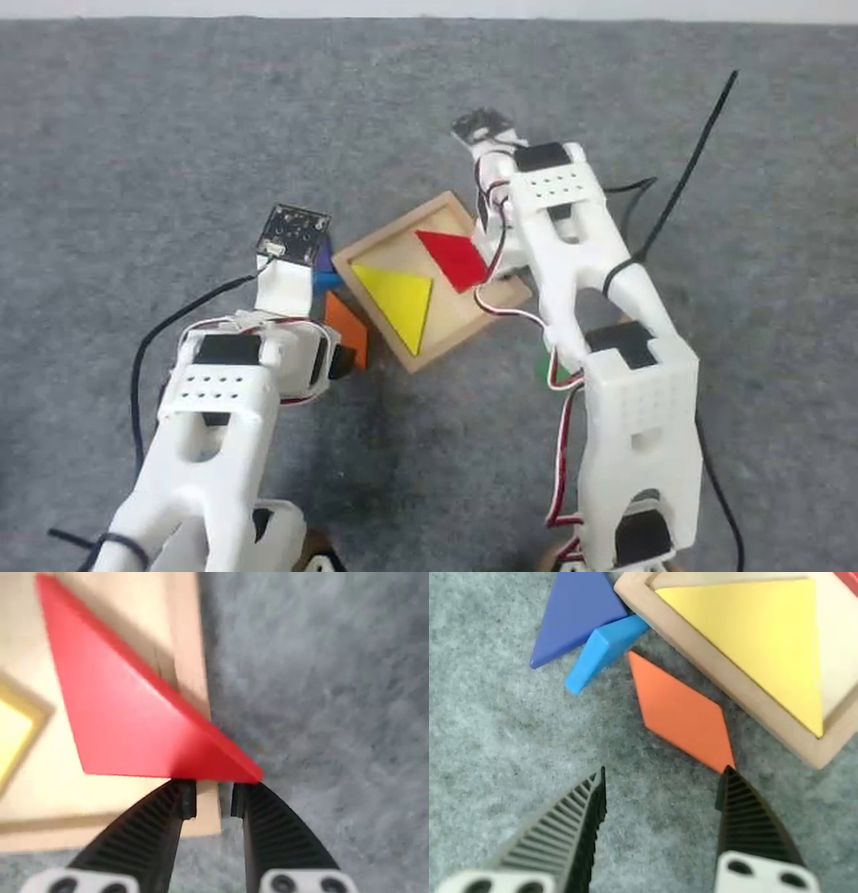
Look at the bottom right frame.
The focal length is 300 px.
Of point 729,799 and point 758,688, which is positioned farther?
point 758,688

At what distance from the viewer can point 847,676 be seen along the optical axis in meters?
0.14

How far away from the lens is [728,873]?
70 millimetres

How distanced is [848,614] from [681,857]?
13.4cm

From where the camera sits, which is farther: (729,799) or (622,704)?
(622,704)

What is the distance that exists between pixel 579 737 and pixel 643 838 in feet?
0.19

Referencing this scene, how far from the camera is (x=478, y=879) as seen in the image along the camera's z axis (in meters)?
0.07

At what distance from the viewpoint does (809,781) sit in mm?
144

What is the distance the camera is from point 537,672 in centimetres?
14.5

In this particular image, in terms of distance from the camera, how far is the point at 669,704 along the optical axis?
0.443 feet

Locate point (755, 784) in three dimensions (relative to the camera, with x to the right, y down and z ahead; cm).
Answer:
(5.4, 2.5, 14.5)

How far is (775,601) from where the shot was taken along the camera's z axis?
130 mm

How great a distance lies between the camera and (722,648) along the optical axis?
13.0 centimetres

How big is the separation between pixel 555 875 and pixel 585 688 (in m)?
0.09

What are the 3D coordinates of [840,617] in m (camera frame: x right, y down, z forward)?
(0.088, -0.051, 0.134)

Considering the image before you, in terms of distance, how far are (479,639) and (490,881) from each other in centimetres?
11.7

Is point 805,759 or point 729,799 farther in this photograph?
point 805,759

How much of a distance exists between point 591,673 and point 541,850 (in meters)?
0.07

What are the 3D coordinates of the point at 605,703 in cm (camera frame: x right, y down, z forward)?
(-1.8, -1.4, 14.5)

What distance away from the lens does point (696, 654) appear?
0.426 feet

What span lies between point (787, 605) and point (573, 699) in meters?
0.10
